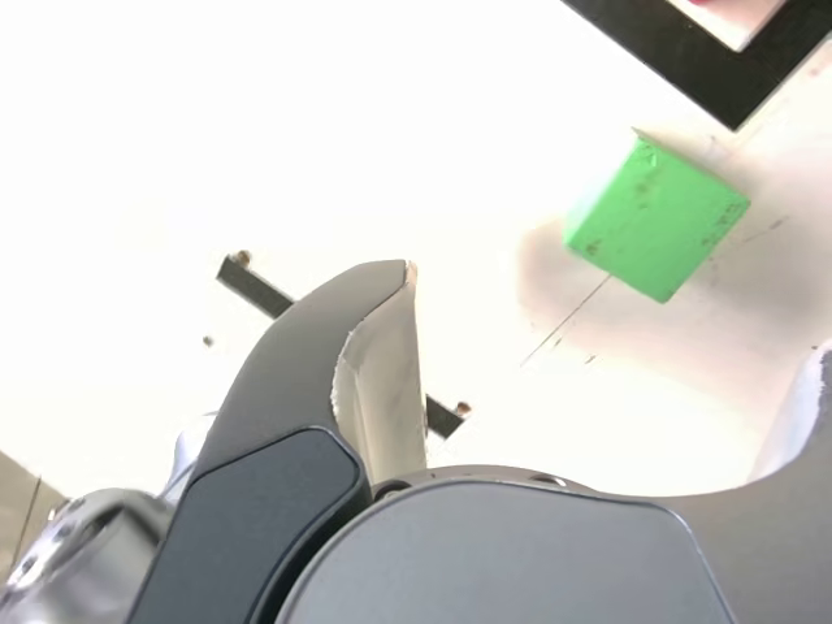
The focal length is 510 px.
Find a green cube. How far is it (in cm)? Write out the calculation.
Location: (657, 220)
Edge pixels: (614, 278), (686, 157)
Apparent span = sqrt((686 - 614)^2 + (278 - 157)^2) = 141 px
True span: about 4.2 cm
Depth = focal length * true span / apparent span = 510 * 4.2 / 141 = 15.2 cm
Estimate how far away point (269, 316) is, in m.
0.270
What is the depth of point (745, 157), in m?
0.178
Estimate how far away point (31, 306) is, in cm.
32.1
